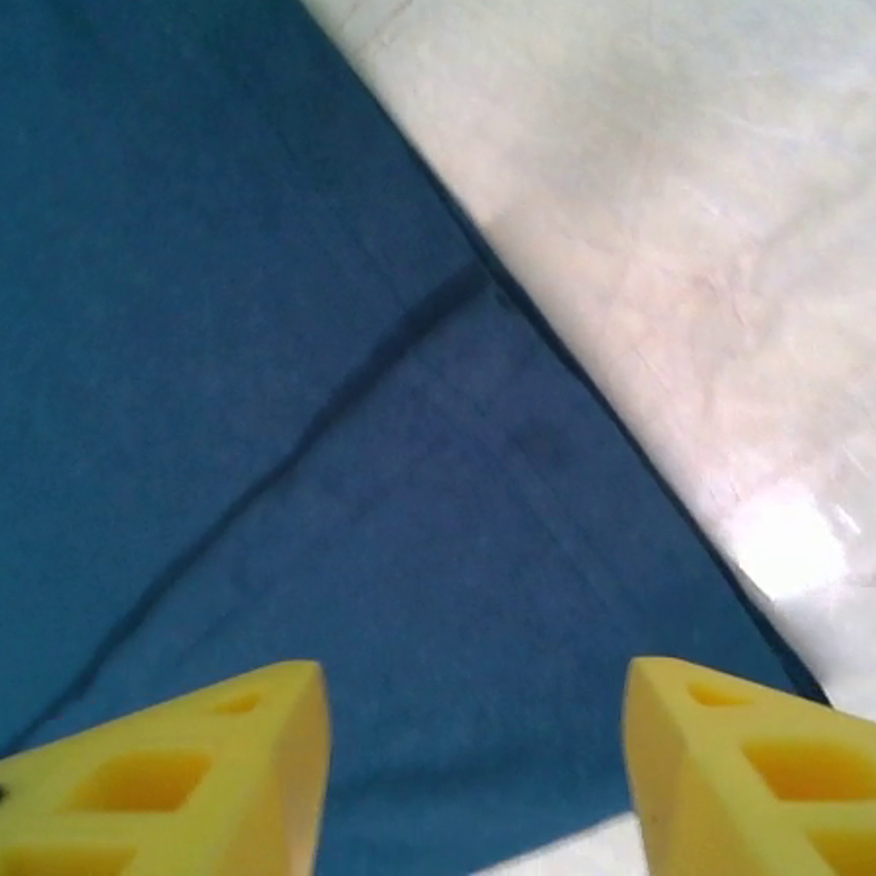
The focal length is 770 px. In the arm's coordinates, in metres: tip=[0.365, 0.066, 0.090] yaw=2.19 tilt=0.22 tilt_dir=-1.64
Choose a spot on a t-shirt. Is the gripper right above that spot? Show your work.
T-shirt: at (119, 313)
Where the gripper would land: (533, 457)
Offset right in the image ≈ -0.094 m
Offset up in the image ≈ 0.030 m
Image right, in the arm's axes = (cos(yaw), sin(yaw)) = (cos(2.19), sin(2.19)) = (-0.580, 0.814)
Image up, in the arm's axes = (-sin(yaw), cos(yaw)) = (-0.814, -0.580)
Move = offset right × image right + offset up × image up = -0.094 × (-0.580, 0.814) + 0.030 × (-0.814, -0.580) = (0.030, -0.094) m
Target = tip + move = (0.365, 0.066) + (0.030, -0.094) = (0.395, -0.028) m
Length of the move = √(0.030² + (-0.094)²) = 0.099 m
Lined up (within 0.02 m)? 0.099 ≥ 0.02, so no
